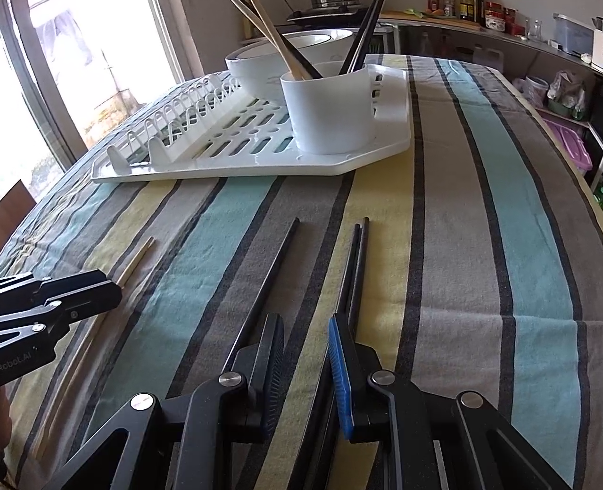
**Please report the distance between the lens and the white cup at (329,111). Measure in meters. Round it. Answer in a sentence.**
Along the camera's viewing axis, the white cup at (329,111) is 0.18 meters out.

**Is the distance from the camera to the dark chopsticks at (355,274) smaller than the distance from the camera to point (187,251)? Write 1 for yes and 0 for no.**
1

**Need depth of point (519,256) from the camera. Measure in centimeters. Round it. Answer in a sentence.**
Point (519,256) sits 14 centimeters from the camera.

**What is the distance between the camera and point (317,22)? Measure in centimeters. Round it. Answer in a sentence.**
From the lens, point (317,22) is about 98 centimeters away.

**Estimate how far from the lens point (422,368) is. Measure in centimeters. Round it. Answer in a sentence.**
The distance between the lens and point (422,368) is 11 centimeters.

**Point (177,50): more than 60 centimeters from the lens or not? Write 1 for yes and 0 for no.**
1

